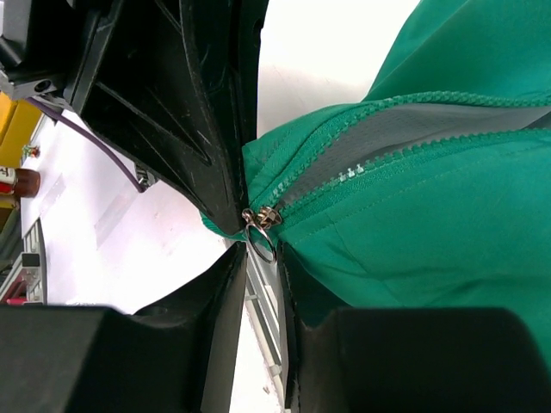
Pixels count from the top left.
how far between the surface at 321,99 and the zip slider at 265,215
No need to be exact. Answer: 0.17 m
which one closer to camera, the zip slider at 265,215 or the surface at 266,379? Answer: The zip slider at 265,215
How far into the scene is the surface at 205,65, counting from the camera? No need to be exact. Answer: 0.10 m
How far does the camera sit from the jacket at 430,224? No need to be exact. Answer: 0.13 m
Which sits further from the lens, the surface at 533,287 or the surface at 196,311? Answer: The surface at 533,287
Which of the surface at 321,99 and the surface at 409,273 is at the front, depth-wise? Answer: The surface at 409,273
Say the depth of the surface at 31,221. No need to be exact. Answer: 0.77 m
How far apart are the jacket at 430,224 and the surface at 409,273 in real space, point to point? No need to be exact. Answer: 0.02 m
